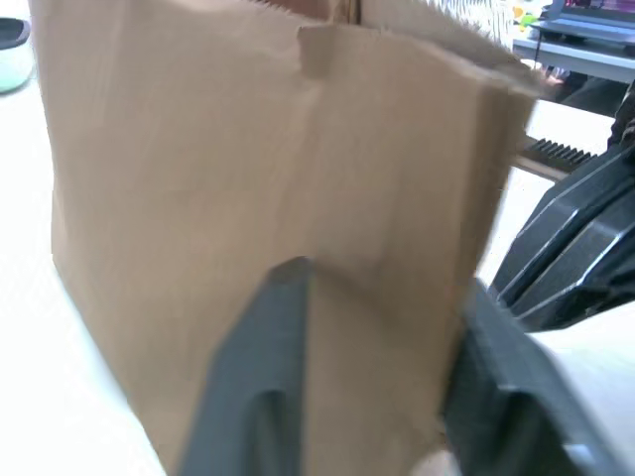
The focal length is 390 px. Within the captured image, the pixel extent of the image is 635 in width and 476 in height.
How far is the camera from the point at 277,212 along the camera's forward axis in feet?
0.336

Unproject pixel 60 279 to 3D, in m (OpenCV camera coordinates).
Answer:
(-0.152, 0.024, 0.231)

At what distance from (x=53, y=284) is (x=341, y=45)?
0.752ft

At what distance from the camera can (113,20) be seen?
0.135 m

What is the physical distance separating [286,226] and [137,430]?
134 mm

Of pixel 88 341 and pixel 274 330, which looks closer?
pixel 274 330

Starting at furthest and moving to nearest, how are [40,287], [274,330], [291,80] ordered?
[40,287] → [291,80] → [274,330]

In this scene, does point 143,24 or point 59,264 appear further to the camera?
point 59,264

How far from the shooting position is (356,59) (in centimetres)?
8.0

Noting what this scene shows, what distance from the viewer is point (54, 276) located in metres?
0.235

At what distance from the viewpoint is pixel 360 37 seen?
0.256 feet

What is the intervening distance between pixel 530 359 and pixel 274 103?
7.9 centimetres

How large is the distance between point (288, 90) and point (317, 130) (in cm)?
1.4

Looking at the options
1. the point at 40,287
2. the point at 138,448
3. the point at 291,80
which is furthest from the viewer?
the point at 40,287

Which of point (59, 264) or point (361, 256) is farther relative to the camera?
point (59, 264)

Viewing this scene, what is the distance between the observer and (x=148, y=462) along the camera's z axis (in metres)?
0.162

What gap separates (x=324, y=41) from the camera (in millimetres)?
85

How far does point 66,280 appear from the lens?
22.5cm

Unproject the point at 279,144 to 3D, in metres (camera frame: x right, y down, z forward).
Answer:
(-0.009, -0.024, 0.099)

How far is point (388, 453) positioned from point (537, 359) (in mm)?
38

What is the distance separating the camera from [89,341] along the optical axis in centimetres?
20.3

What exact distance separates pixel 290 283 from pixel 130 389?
5.73 inches

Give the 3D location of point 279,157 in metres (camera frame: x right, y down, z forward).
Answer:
(-0.009, -0.021, 0.100)
